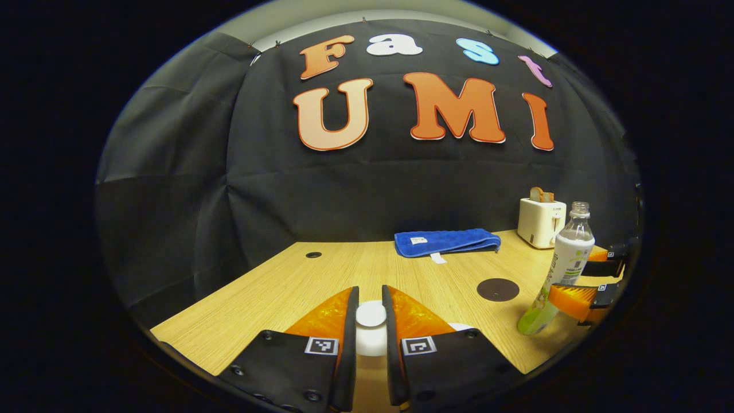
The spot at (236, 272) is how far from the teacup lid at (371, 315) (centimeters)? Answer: 80.6 centimeters
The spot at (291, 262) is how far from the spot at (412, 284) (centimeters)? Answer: 38.9 centimeters
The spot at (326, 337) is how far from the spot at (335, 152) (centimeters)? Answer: 64.8 centimeters
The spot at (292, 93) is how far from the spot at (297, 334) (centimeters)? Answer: 86.9 centimeters
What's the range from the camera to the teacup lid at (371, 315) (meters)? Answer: 0.103 meters
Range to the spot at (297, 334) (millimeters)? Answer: 75 millimeters
